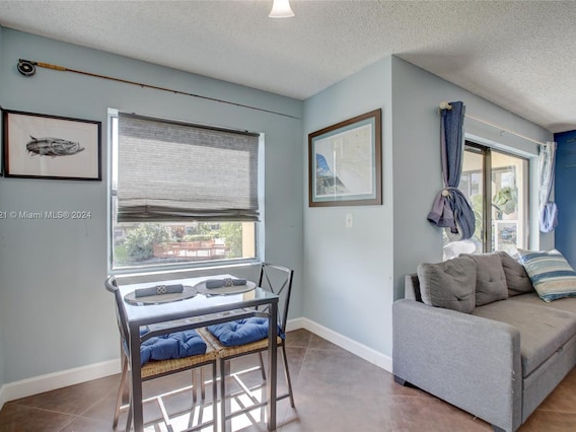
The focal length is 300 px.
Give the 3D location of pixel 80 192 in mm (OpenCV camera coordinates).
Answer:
(-1507, -173, 2194)

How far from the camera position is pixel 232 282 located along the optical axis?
1.94 metres

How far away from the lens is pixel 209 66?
8.23 feet

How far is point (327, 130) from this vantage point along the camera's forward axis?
2.95 meters

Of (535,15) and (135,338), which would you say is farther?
(535,15)

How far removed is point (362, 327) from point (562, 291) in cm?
188

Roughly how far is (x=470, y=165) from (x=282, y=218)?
7.54 feet

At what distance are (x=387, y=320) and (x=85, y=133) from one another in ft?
8.76

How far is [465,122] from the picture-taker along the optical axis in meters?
3.01

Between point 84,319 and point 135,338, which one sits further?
point 84,319

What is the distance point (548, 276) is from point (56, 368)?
13.6 ft

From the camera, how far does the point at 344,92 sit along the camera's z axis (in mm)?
2783

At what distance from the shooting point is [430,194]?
2.61 meters

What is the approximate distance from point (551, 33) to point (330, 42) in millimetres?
1481

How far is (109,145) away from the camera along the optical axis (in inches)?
91.4

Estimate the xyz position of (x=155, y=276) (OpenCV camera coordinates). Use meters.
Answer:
(-1.07, 0.49, 2.44)

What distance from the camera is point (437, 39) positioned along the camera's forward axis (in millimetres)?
2118

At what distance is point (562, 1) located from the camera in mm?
1748

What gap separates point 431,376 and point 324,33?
2.37 m

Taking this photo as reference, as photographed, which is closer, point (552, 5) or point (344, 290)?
point (552, 5)

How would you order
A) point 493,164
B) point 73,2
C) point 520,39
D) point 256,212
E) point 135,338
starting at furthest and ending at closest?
1. point 493,164
2. point 256,212
3. point 520,39
4. point 73,2
5. point 135,338

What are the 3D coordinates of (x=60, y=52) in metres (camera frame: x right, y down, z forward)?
(-1.61, -1.16, 2.13)

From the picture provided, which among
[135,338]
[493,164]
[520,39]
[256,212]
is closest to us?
[135,338]
